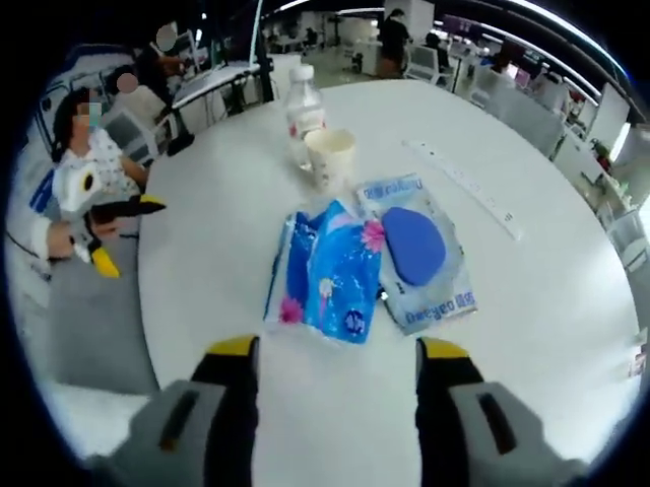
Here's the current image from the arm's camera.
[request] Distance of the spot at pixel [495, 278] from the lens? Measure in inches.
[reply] 9.1 inches
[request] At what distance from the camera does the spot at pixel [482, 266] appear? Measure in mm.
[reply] 241 millimeters
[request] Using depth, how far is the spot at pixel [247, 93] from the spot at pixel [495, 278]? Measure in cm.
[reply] 253.2 centimeters
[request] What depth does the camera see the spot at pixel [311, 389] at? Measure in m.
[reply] 0.178 meters
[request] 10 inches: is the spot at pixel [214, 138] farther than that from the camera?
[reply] yes
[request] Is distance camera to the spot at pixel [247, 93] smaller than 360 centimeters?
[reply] yes
